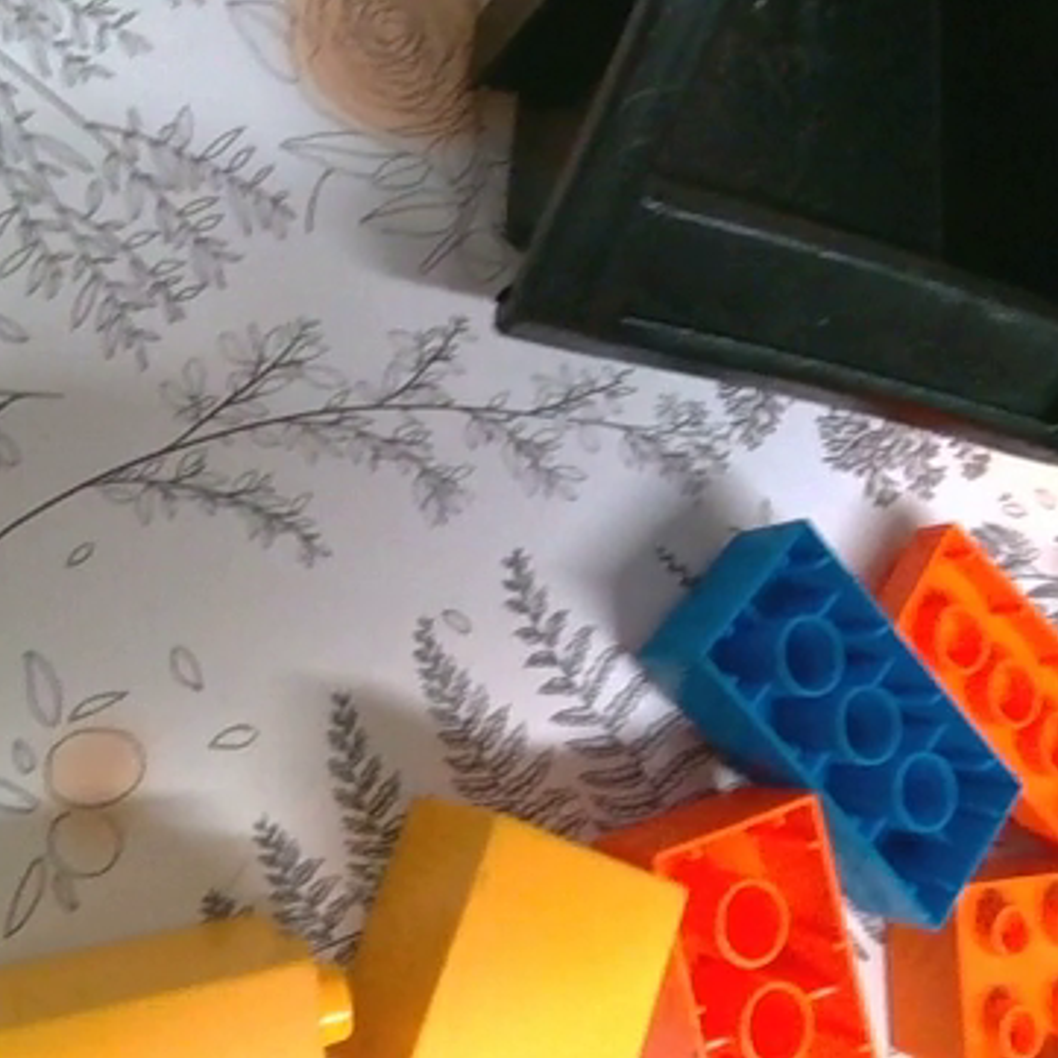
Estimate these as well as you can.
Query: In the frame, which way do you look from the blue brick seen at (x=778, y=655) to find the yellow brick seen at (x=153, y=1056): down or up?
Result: Down.
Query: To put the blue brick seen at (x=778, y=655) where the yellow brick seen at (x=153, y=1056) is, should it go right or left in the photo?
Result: Left.
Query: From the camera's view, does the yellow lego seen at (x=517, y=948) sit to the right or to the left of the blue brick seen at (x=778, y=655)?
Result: Left.
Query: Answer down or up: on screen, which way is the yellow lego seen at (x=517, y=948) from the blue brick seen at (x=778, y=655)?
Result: Down.
